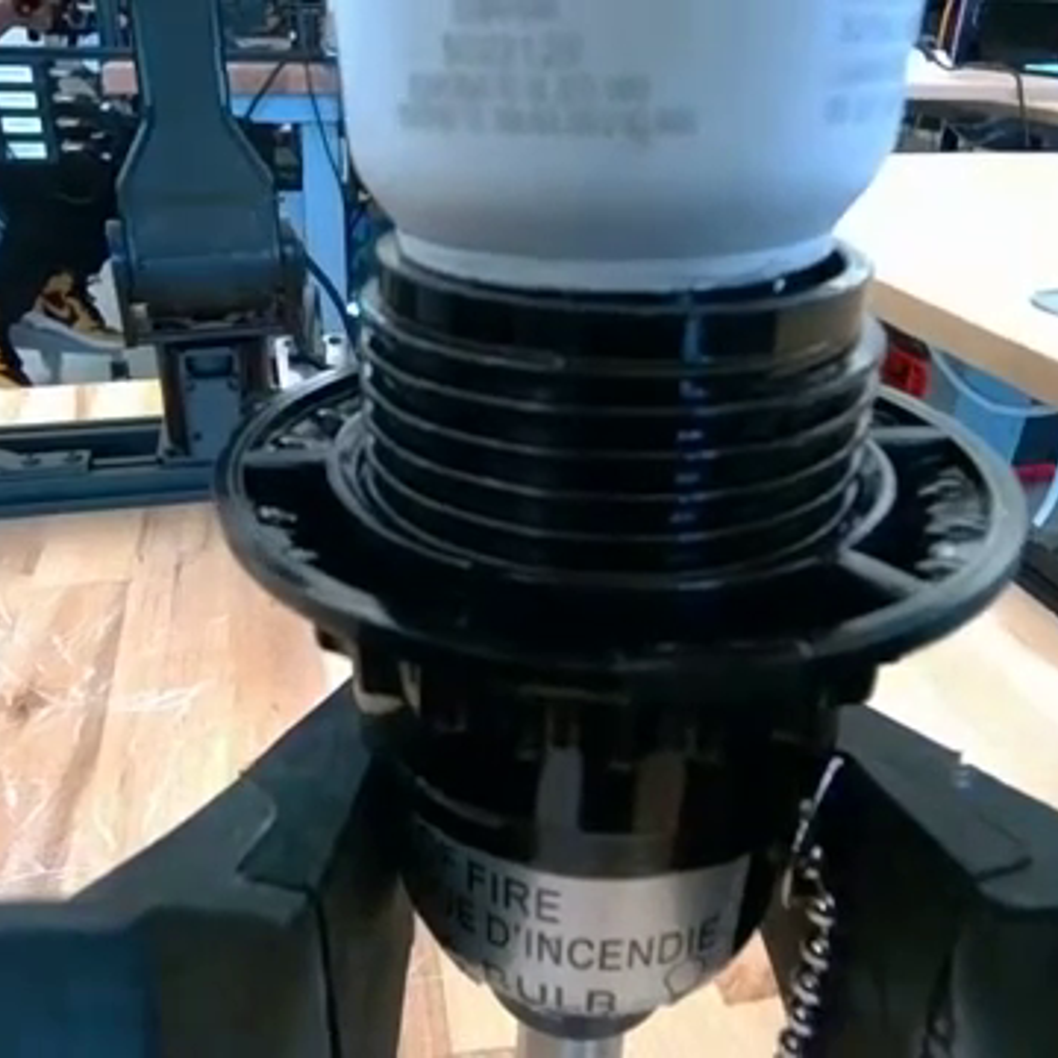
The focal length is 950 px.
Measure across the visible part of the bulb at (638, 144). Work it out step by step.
Real size ≈ 3.6 cm
Edge pixels: (351, 144), (894, 144)
Size in pixels = 894 - 351 = 543 px
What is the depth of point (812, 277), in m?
0.06
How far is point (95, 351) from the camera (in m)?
1.27
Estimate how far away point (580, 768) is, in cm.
6.8
